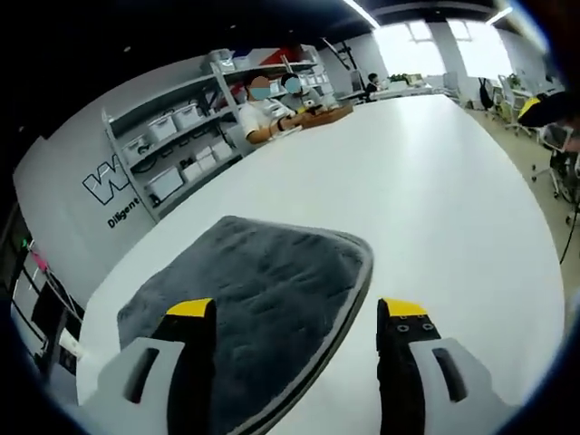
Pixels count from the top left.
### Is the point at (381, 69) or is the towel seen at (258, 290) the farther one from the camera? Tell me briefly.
the point at (381, 69)

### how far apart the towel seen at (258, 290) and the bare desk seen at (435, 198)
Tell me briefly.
Just about 25.2cm.

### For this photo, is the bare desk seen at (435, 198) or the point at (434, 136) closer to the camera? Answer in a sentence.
The bare desk seen at (435, 198) sits closer.

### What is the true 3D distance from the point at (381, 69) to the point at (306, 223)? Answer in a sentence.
It comes to 610.8cm.

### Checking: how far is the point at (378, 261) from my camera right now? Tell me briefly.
17.8cm from the camera.

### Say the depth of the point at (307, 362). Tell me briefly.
Close to 11.3cm.

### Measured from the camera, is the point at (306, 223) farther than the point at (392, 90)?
No.

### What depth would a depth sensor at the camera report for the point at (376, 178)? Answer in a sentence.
The depth is 31.3cm.

